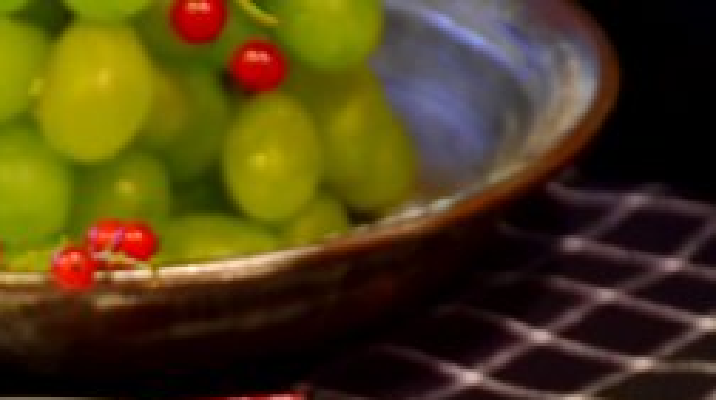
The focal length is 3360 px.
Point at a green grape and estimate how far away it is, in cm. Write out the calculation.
Position in the image: (359, 137)
Edges: (308, 69), (393, 205)
Span in pixels = sqrt((393 - 308)^2 + (205 - 69)^2) = 160 px
Physical span ≈ 3.6 cm
Depth = focal length * physical span / span in pixels = 3360 * 3.6 / 160 = 75.6 cm
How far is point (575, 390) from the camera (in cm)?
72.7
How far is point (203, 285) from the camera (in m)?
0.664
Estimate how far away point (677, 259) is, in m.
0.788
